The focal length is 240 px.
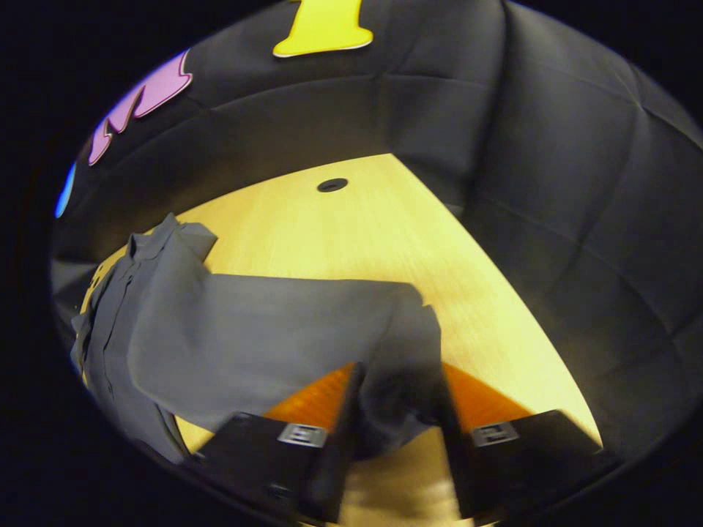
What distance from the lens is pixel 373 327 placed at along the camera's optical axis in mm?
157

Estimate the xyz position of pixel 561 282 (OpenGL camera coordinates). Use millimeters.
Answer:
(393, -38, -313)

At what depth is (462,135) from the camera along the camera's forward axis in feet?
1.190

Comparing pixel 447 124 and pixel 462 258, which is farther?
pixel 447 124

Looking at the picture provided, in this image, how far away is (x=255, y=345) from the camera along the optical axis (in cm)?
16.4

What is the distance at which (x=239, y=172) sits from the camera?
42.6cm

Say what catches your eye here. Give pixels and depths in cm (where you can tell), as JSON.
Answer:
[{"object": "pale wooden table", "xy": [363, 219], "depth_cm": 26.3}, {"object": "garment", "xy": [143, 323]}]

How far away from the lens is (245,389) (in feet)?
0.444

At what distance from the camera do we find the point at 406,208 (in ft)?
0.883

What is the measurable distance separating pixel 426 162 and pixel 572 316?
0.485 m

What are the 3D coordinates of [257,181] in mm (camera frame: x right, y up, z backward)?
(-213, 200, -460)

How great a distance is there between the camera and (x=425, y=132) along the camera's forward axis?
0.385 metres

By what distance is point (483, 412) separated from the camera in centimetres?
6.6

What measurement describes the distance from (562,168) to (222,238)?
21.37 inches

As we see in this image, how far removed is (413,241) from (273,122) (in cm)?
36.6

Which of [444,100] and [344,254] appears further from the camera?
[444,100]

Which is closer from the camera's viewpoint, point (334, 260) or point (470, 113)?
point (334, 260)

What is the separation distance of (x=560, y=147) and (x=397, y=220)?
0.318 meters
